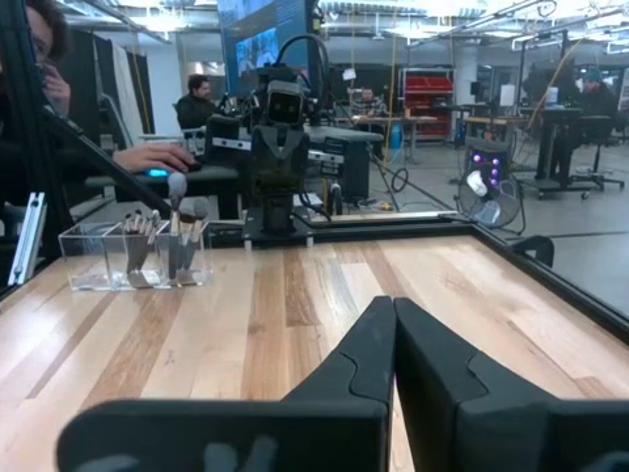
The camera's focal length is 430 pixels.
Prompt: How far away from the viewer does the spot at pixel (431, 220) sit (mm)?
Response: 824mm

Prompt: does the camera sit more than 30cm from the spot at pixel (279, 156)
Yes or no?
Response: yes

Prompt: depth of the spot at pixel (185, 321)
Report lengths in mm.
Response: 510mm

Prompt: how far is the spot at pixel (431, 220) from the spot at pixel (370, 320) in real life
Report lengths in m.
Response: 0.768m

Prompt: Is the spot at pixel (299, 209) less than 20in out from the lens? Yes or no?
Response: no

